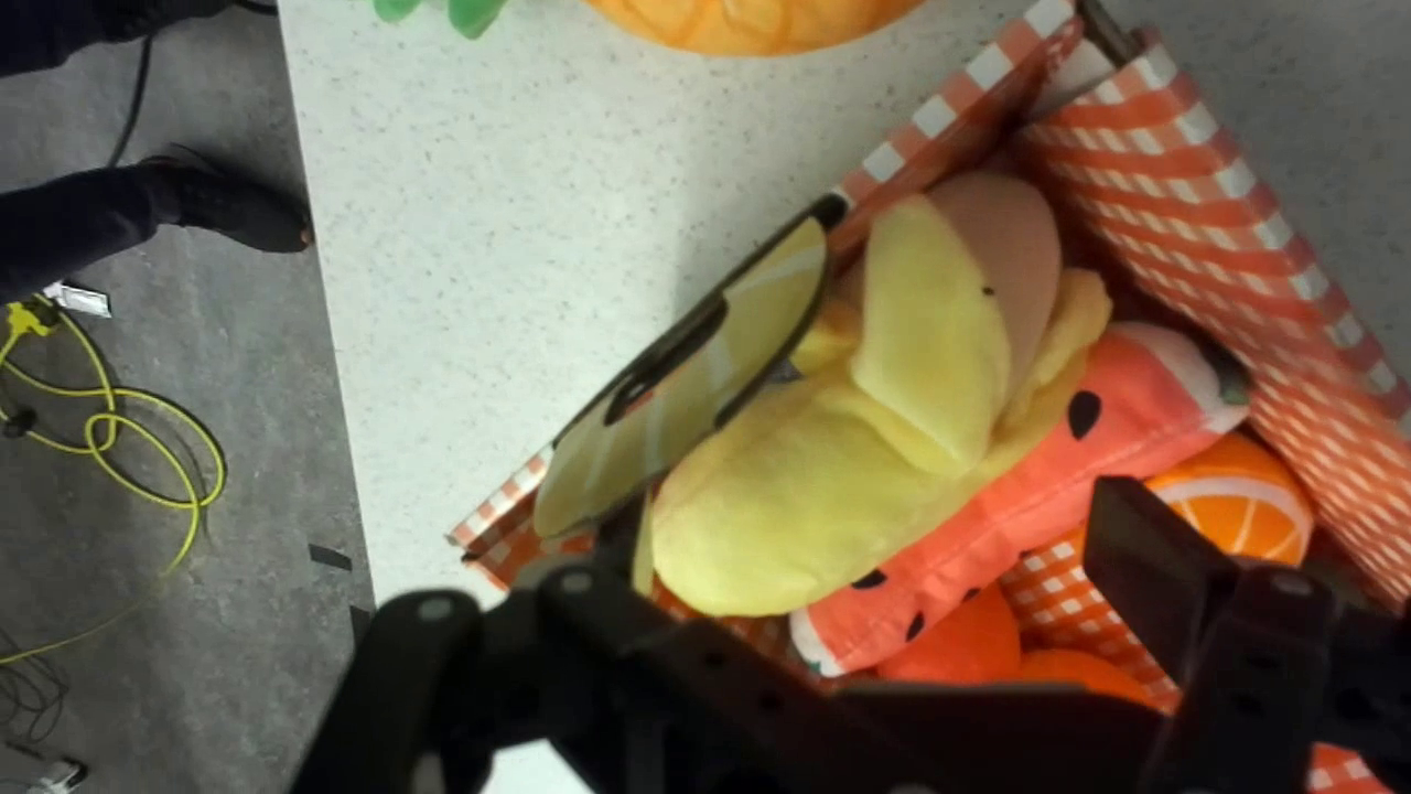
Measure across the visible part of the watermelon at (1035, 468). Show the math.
True span ≈ 13.0 cm
Endpoints: (793, 628), (1210, 353)
Apparent span = sqrt((1210 - 793)^2 + (628 - 353)^2) = 500 px
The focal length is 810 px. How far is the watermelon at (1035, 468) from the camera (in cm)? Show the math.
Distance = focal length * true span / apparent span = 810 * 13.0 / 500 = 21.1 cm
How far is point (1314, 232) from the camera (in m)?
0.21
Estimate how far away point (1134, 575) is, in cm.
14.1
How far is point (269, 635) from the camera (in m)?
1.91
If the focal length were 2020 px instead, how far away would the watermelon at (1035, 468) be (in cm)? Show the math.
Distance = focal length * true span / apparent span = 2020 * 13.0 / 500 = 52.5 cm
